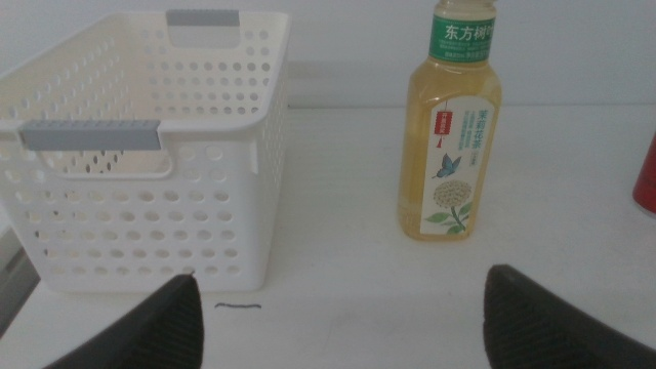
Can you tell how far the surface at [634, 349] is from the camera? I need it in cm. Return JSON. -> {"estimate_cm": 7.7}
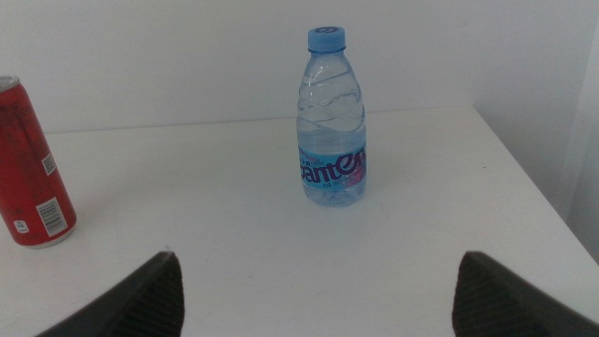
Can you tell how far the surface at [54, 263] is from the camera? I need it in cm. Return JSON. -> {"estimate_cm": 40.1}
